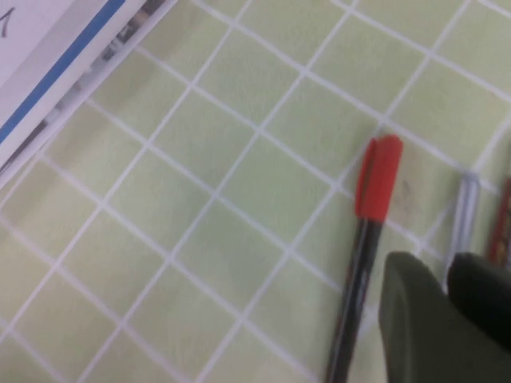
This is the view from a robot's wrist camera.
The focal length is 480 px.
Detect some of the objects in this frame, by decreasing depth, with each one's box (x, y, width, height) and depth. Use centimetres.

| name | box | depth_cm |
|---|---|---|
| white paper booklet | [0, 0, 144, 166] | 24.8 |
| red pen | [326, 135, 77, 248] | 23.0 |

